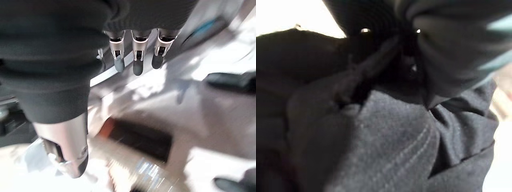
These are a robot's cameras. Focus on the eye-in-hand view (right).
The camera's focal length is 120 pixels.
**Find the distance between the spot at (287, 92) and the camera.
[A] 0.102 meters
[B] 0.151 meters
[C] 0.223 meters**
[A]

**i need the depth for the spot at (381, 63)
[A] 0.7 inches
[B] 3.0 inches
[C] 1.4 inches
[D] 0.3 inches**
[B]

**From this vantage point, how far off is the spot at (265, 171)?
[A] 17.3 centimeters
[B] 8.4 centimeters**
[B]

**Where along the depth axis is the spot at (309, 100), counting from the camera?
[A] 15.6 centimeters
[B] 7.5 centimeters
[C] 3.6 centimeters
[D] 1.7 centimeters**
[B]

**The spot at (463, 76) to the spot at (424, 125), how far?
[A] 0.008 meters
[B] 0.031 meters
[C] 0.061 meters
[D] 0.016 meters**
[B]

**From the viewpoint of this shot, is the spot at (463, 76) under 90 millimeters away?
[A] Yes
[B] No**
[A]

